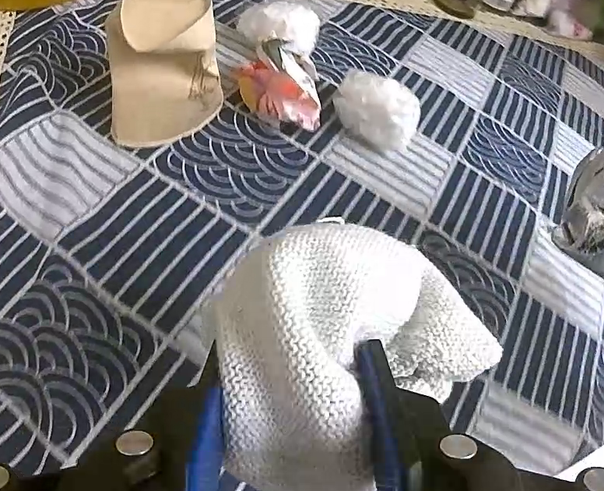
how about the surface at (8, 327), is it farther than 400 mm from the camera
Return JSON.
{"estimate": false}

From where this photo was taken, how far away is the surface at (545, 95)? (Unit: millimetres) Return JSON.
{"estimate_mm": 426}

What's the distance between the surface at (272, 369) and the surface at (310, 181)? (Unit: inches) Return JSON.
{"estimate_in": 7.8}

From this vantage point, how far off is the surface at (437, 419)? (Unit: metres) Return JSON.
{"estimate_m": 0.088}

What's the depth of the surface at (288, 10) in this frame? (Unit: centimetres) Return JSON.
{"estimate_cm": 30.6}

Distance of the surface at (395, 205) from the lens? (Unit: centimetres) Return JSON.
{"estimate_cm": 29.2}

